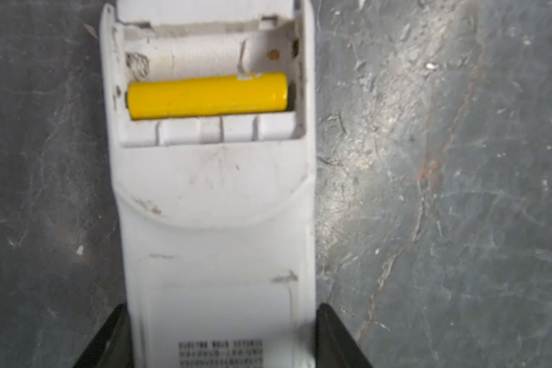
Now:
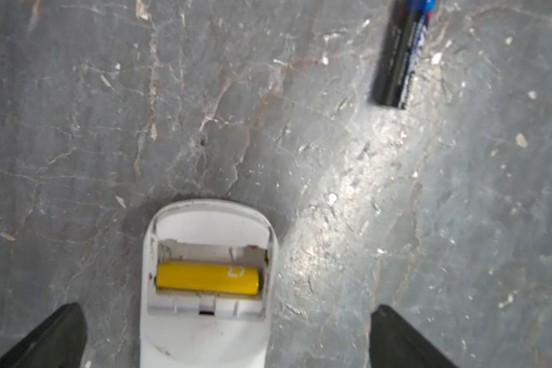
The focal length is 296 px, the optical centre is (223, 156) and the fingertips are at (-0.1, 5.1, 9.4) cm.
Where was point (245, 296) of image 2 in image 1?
[268, 112]
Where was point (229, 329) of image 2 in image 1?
[248, 158]
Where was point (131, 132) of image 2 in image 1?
out of view
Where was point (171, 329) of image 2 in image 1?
[156, 168]
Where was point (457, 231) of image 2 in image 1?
[532, 27]
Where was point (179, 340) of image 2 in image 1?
[171, 186]
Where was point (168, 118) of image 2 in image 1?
out of view
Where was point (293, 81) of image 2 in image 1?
out of view
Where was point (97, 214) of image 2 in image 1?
[64, 51]
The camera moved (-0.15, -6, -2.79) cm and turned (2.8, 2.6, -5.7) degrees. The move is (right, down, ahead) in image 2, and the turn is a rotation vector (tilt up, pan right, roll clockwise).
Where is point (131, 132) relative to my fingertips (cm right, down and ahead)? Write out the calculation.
In image 1: out of view, so can't triangulate
Depth ~ 12.8 cm
Right of the camera = (x - centre x) * depth / focal length = (131 - 223) * 12.8 / 296 = -4.0 cm
Down from the camera = (y - centre y) * depth / focal length = (132 - 156) * 12.8 / 296 = -1.0 cm
From the fingertips = (right, down, depth) - fingertips = (-4.0, -1.0, 12.8) - (-0.1, 5.1, 9.4) = (-3.9, -6.1, 3.4) cm
Would the fingertips close on that exact spot? no
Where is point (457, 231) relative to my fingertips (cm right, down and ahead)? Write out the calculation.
In image 1: (532, 27)
Lens distortion: small
Without the rotation = (532, 27) rotated by (-2.8, -2.6, 5.7) degrees = (510, 78)
Shift in y = 78 - 231 = -153 px
Pixels from centre = 78 - 156 = -78 px
Depth = (focal length * move down - pixels from centre * move ahead) / shift = (296 * (-6) - (-78) * (-2.79)) / (-153) = (-1776 - 217.62) / (-153) = -1993.62 / (-153) = 13.0 cm
Right of the camera ~ 10.3 cm
Down from the camera ~ 3.1 cm
From the fingertips = (right, down, depth) - fingertips = (10.3, 3.1, 13.0) - (-0.1, 5.1, 9.4) = (10.4, -2.0, 3.6) cm
Would the fingertips close on that exact spot? no
